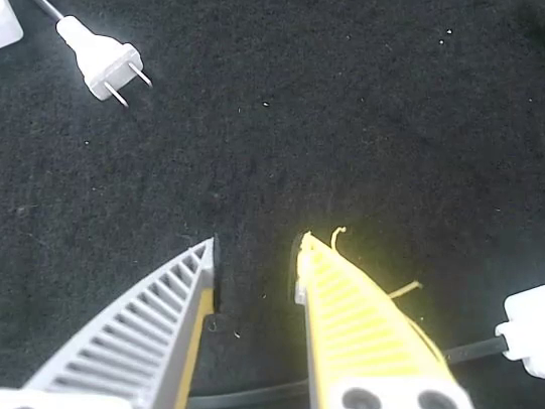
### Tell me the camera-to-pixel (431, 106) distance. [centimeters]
20.0 cm

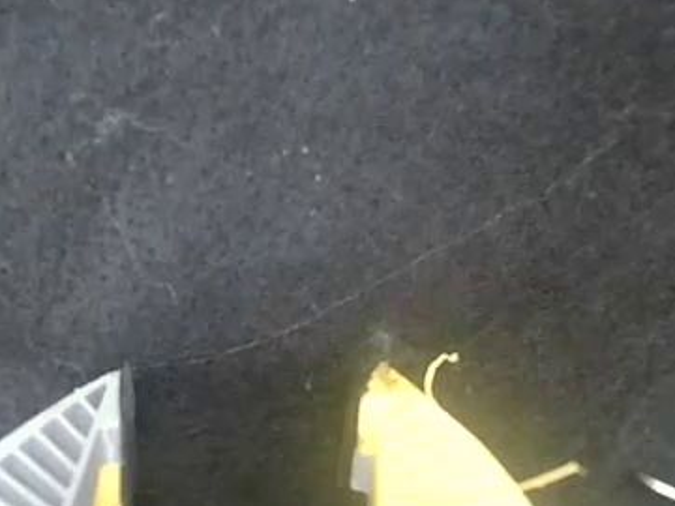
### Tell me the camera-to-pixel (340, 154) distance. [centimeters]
11.0 cm

